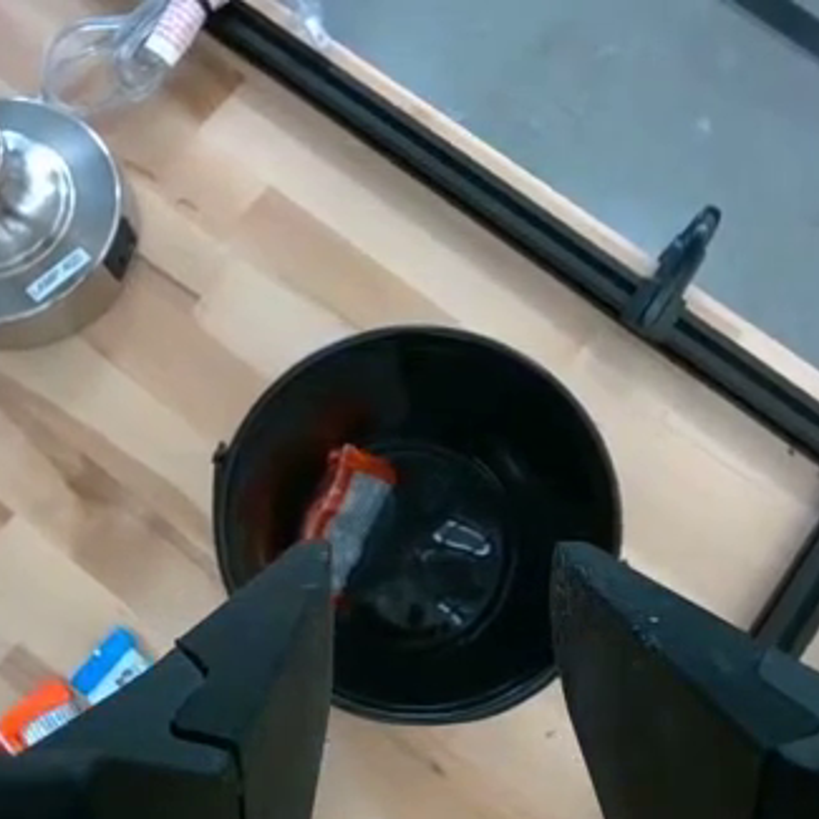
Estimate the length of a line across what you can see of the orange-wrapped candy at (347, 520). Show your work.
Physical span ≈ 3.1 cm
Edge pixels: (313, 504), (370, 531)
Apparent span = √((370 − 313)² + (531 − 504)²) = 63 px
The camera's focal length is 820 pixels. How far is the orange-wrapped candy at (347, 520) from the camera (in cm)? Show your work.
Distance from the camera = focal length × physical span ÷ apparent span = 820 × 3.1 ÷ 63 = 40.3 cm
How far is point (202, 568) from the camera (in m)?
0.41
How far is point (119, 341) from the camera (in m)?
0.43
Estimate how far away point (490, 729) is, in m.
0.39
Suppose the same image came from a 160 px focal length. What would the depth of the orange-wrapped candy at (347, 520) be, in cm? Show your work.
Distance from the camera = focal length × physical span ÷ apparent span = 160 × 3.1 ÷ 63 = 7.9 cm
